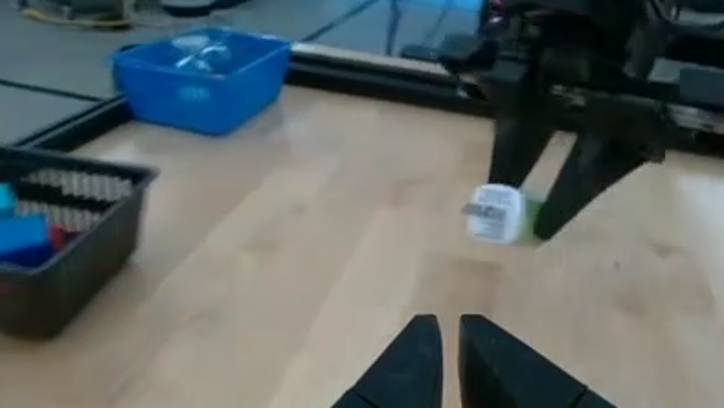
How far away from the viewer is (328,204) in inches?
17.32

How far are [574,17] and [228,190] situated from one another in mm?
274

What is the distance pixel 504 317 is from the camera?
338 millimetres

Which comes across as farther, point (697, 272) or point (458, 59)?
point (697, 272)

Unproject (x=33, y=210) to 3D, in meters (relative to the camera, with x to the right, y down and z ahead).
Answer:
(-0.197, 0.004, 0.367)

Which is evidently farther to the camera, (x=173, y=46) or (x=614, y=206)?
(x=173, y=46)

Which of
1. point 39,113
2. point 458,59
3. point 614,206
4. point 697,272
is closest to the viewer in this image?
point 458,59

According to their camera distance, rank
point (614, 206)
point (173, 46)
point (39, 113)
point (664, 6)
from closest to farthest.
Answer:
point (664, 6) < point (614, 206) < point (173, 46) < point (39, 113)

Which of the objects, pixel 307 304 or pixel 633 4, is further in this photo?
pixel 307 304

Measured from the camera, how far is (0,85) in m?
2.830

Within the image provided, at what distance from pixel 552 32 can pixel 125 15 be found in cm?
401.5

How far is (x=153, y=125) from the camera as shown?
0.544 m

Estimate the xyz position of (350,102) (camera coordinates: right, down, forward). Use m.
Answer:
(-0.012, -0.107, 0.638)

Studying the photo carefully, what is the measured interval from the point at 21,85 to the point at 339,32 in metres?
1.769

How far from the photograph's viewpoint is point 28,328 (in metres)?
0.291

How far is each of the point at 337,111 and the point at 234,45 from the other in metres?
0.125

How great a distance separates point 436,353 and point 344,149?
1.476ft

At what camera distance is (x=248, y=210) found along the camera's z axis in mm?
426

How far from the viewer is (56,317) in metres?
0.294

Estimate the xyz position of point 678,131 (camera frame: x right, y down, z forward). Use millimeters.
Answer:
(151, -34, 276)

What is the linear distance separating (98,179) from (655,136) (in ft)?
1.005

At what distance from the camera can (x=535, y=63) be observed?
1.018 feet

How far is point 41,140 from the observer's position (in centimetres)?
46.2
